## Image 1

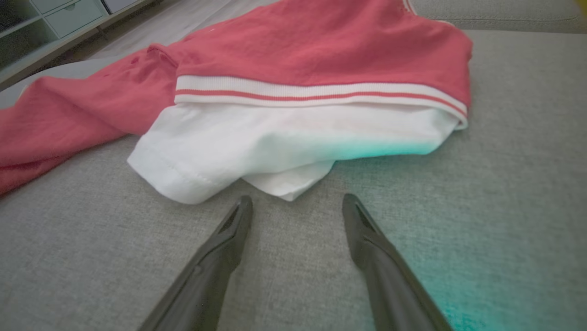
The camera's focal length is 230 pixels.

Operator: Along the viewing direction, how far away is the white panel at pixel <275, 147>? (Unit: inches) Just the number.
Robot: 3.9
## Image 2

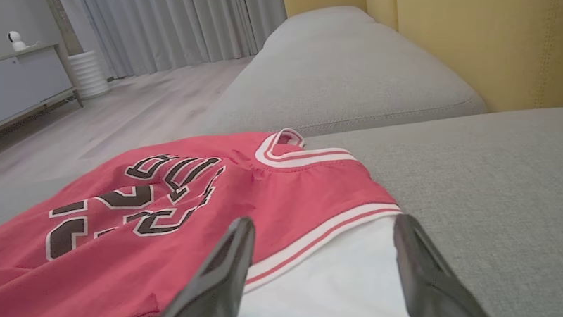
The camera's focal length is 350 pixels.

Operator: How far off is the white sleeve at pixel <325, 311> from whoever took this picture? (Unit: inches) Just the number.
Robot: 7.0
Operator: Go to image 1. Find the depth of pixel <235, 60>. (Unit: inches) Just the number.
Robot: 5.7
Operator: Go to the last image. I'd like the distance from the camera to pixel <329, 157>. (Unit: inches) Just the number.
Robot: 11.6
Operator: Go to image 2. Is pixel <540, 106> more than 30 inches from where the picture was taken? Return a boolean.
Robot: false
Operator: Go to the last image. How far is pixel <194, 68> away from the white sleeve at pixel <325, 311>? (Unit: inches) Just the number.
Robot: 142.3
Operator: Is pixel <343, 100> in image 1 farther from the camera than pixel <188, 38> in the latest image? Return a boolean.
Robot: false
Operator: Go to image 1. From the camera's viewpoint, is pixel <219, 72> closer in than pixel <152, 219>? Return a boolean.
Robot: false
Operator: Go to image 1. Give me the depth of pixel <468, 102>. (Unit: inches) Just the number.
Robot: 4.5
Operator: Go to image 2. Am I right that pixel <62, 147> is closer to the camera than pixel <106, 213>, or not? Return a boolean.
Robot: false
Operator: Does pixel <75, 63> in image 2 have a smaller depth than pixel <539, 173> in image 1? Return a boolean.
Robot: false
